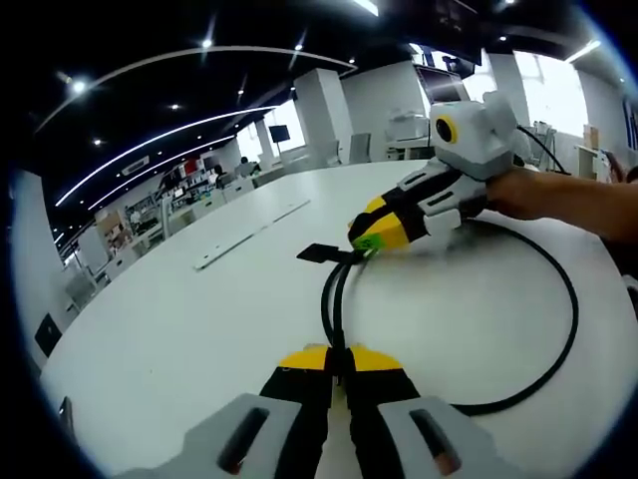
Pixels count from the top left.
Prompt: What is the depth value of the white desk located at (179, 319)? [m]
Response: About 0.193m

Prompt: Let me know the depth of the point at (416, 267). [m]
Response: About 0.186m

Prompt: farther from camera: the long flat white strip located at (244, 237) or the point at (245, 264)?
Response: The long flat white strip located at (244, 237)

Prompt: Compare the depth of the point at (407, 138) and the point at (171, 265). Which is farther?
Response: The point at (407, 138)

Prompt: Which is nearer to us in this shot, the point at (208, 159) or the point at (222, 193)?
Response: The point at (222, 193)

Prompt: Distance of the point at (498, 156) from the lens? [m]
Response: About 0.124m

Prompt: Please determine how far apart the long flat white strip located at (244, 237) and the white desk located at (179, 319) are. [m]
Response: About 0.211m

